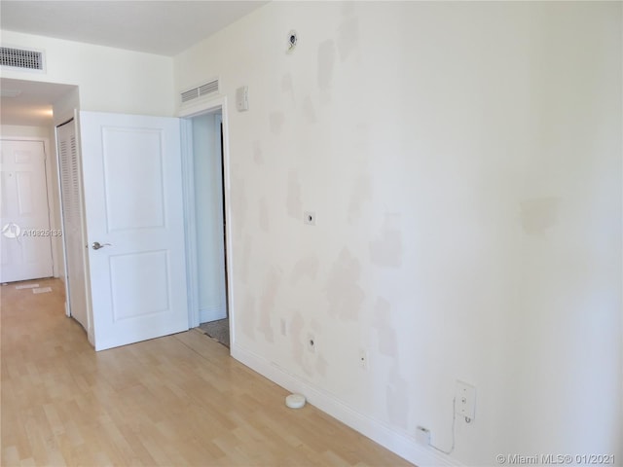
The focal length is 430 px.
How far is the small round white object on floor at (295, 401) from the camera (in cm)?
273.4
